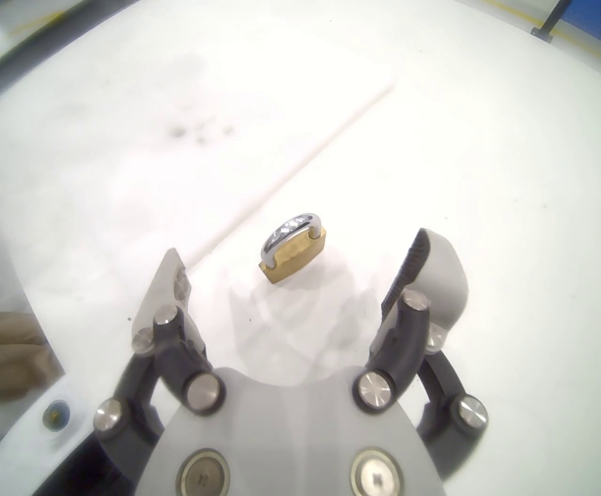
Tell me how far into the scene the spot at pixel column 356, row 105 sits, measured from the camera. 21.9 cm or so.
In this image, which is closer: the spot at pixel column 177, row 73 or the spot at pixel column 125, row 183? It's the spot at pixel column 125, row 183.
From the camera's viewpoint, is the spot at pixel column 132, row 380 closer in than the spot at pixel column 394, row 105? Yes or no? Yes.
